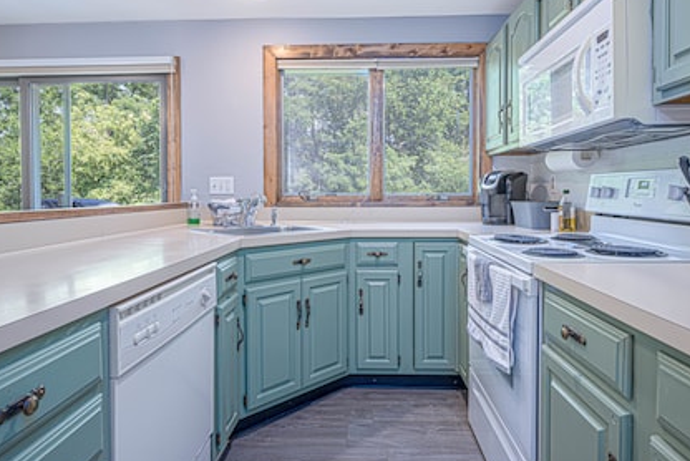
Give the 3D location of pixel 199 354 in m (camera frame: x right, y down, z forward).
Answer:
(-0.49, 0.41, 1.49)

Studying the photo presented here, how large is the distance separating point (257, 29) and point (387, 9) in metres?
0.86

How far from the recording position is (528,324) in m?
1.31

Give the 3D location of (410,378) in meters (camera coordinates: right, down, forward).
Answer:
(0.37, 0.81, 2.43)

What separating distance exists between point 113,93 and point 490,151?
2.56 meters

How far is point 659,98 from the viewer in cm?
121

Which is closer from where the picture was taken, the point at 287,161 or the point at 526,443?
the point at 526,443

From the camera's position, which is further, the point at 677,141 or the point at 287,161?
the point at 287,161

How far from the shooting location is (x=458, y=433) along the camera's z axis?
1.99m

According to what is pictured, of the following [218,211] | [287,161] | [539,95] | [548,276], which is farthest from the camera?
[287,161]

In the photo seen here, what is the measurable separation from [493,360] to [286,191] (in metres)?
1.78

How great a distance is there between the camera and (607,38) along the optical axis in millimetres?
1255

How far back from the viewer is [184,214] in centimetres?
278

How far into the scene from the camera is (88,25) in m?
2.77

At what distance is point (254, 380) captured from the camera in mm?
1947

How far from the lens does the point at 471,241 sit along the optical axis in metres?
1.93

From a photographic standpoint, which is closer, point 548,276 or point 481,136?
point 548,276

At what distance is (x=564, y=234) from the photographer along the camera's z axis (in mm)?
1934

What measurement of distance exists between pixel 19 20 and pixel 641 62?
351 cm

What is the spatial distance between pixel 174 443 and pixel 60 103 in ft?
8.49

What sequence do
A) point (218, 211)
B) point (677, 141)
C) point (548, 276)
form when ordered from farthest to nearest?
point (218, 211)
point (677, 141)
point (548, 276)

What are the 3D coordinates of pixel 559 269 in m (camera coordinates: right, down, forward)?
(0.58, 0.10, 1.15)

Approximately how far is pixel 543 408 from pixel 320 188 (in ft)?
6.46
